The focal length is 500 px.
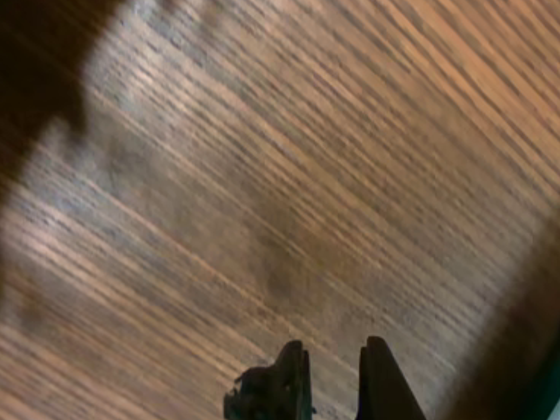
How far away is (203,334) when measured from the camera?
0.116m

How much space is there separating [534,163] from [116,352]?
0.104 m

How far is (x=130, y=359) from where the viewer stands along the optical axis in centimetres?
11.7

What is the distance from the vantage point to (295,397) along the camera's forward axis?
0.256ft

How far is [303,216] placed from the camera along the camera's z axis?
11.0 cm

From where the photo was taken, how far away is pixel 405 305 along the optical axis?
0.371 feet

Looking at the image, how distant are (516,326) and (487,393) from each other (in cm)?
1.8

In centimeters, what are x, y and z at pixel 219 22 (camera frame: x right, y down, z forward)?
(-1.2, -3.9, 10.3)

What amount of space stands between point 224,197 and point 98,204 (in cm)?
2.7

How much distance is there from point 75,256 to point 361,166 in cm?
6.5

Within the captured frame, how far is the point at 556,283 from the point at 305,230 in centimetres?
6.1

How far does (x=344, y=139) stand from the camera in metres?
0.107

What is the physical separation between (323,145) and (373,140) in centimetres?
1.1

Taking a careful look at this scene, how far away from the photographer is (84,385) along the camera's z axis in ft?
0.390

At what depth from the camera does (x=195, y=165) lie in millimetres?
109

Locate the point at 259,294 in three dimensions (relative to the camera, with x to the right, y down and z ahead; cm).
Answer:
(-0.4, 1.9, 11.4)

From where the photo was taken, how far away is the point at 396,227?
0.110 meters

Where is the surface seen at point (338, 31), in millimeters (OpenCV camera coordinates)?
(13, -38, 103)
